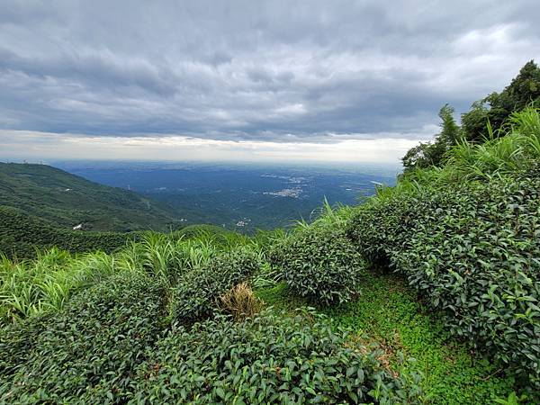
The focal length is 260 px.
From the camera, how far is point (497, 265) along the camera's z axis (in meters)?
2.35

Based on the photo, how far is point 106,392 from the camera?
211 centimetres

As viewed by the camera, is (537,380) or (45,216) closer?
(537,380)

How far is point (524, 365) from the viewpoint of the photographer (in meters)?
1.82

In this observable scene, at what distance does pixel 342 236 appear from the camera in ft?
12.9

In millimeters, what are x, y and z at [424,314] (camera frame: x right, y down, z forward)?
(1816, 1318, 3033)

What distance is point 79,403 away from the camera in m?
2.04

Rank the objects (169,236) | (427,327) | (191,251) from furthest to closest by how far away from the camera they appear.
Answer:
(169,236), (191,251), (427,327)

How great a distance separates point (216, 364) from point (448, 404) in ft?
6.22

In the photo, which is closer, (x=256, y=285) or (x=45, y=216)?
(x=256, y=285)

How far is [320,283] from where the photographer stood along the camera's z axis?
3.21 meters

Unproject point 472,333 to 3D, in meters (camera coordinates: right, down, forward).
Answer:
(1.73, 1.11, 2.19)

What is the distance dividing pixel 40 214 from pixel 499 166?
3787 inches

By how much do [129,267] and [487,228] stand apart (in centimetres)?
551

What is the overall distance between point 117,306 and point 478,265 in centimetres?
427

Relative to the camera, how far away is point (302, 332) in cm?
210

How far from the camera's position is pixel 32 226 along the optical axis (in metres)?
34.3

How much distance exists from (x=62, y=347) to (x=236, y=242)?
351 centimetres

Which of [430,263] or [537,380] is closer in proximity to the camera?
[537,380]

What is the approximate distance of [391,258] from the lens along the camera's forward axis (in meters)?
3.29

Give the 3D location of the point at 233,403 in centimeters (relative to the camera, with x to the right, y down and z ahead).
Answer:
(-23, 125, 160)

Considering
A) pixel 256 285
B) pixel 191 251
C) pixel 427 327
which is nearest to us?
pixel 427 327

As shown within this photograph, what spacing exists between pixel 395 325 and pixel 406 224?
53.1 inches
